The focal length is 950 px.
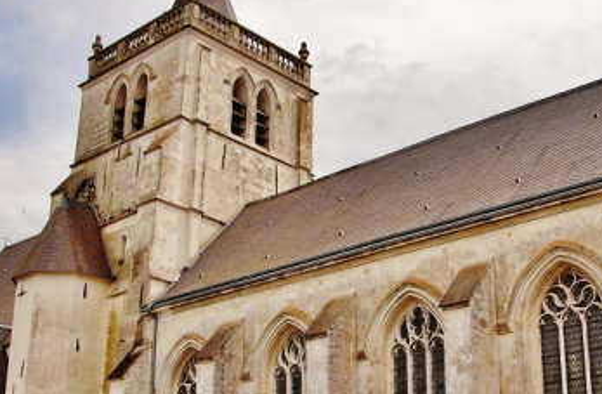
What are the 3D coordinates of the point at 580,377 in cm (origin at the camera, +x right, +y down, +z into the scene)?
(488, 315, 1616)

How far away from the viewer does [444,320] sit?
17050 mm

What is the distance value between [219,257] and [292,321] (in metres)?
4.64

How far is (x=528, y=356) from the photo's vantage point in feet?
54.9

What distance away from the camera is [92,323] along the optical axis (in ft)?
86.2

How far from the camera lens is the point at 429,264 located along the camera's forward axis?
1886 cm

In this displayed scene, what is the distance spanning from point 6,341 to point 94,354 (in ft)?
13.2

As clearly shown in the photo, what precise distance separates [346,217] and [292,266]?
79.9 inches

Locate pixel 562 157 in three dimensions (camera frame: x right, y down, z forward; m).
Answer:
(5.20, -0.80, 18.59)

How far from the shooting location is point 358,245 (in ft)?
66.2

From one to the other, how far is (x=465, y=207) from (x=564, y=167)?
2153mm

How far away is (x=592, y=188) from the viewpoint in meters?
16.5

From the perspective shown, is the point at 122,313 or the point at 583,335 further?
the point at 122,313

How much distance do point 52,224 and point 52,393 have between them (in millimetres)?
4855

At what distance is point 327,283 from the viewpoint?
20.8m

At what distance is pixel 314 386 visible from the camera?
19.2 m

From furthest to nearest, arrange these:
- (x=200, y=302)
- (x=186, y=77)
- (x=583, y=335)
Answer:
(x=186, y=77), (x=200, y=302), (x=583, y=335)

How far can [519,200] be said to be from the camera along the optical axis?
1777cm

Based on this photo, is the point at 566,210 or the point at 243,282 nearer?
the point at 566,210

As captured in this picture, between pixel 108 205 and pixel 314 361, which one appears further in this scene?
pixel 108 205

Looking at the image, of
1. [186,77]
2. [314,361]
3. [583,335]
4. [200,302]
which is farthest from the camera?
[186,77]

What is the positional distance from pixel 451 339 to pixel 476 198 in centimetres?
355

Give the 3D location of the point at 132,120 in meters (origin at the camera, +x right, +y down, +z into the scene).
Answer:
(-5.12, -2.31, 29.70)
